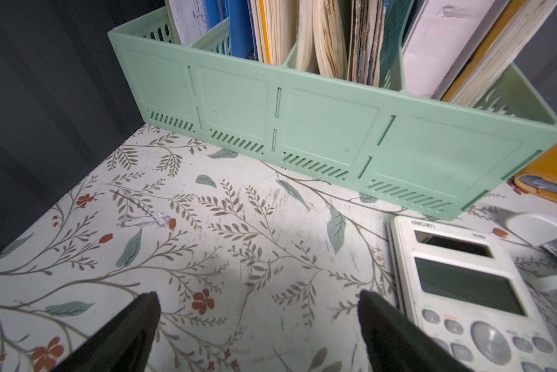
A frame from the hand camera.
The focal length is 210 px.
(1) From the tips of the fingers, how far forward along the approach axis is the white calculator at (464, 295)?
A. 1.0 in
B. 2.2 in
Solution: A
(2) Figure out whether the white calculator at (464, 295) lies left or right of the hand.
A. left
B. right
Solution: B
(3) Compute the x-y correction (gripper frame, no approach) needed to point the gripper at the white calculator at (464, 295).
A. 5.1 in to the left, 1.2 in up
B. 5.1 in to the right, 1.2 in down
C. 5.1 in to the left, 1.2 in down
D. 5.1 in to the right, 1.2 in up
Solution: B
